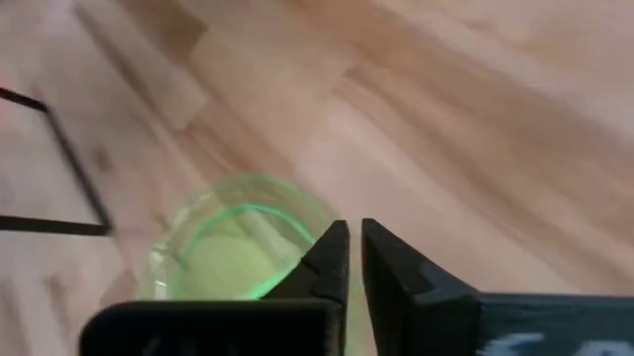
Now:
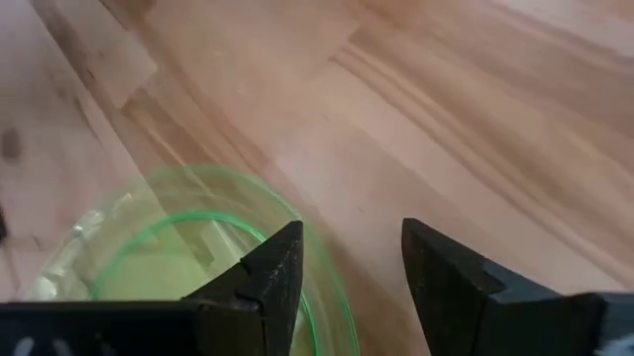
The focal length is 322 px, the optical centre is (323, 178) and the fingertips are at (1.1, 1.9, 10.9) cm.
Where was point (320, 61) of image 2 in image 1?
[323, 90]
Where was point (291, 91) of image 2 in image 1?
[304, 114]
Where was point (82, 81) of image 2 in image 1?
[149, 108]
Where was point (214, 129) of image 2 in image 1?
[253, 145]
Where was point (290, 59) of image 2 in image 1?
[302, 89]
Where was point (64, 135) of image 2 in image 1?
[143, 151]
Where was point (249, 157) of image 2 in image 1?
[279, 166]
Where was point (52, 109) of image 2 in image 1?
[130, 130]
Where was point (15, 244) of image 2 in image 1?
[120, 233]
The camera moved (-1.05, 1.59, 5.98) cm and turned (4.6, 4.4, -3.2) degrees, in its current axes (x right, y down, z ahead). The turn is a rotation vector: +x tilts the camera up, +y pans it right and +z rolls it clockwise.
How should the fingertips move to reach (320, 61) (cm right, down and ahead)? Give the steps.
Match in image 1: (323, 90)
Lens distortion: small
With the camera's turn undone = (323, 90) rotated by (-4.6, -4.4, 3.2) degrees = (303, 117)
Parallax in y = 117 − 61 = 56 px
Pixels from centre = 117 − 178 = -61 px
Depth = (focal length × move down − pixels from centre × move ahead) / parallax = (322 × 1.59 − (-61) × 5.98) / 56 = (511.98 − (-364.78)) / 56 = 876.76 / 56 = 15.7 cm
Right of the camera = (x − centre x) × depth / focal length = (320 − 323) × 15.7 / 322 = -0.1 cm
Down from the camera = (y − centre y) × depth / focal length = (61 − 178) × 15.7 / 322 = -5.7 cm
Offset = (right, down, depth) − fingertips = (-0.1, -5.7, 15.7) − (1.1, 1.9, 10.9) = (-1.2, -7.6, 4.8) cm
Would closing now pinch that exact spot? no
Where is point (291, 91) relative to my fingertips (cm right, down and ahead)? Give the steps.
Match in image 1: (304, 114)
Lens distortion: small
With the camera's turn undone = (304, 114) rotated by (-4.6, -4.4, 3.2) degrees = (282, 139)
Parallax in y = 139 − 91 = 48 px
Pixels from centre = 139 − 178 = -39 px
Depth = (focal length × move down − pixels from centre × move ahead) / parallax = (322 × 1.59 − (-39) × 5.98) / 48 = (511.98 − (-233.22)) / 48 = 745.2 / 48 = 15.5 cm
Right of the camera = (x − centre x) × depth / focal length = (291 − 323) × 15.5 / 322 = -1.5 cm
Down from the camera = (y − centre y) × depth / focal length = (91 − 178) × 15.5 / 322 = -4.2 cm
Offset = (right, down, depth) − fingertips = (-1.5, -4.2, 15.5) − (1.1, 1.9, 10.9) = (-2.6, -6.1, 4.6) cm
Would closing now pinch that exact spot? no
